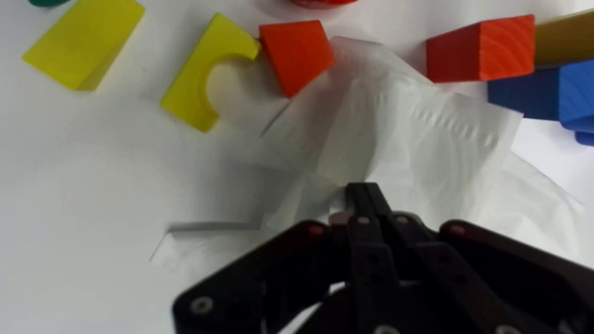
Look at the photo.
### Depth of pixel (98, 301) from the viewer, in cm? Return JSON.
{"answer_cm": 25}

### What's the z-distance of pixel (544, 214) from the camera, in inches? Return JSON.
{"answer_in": 8}

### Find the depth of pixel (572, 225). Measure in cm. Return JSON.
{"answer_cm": 21}

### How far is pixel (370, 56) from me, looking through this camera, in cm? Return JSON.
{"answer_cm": 19}

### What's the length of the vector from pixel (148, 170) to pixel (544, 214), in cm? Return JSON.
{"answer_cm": 25}

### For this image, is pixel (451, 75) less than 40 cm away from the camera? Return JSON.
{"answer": true}

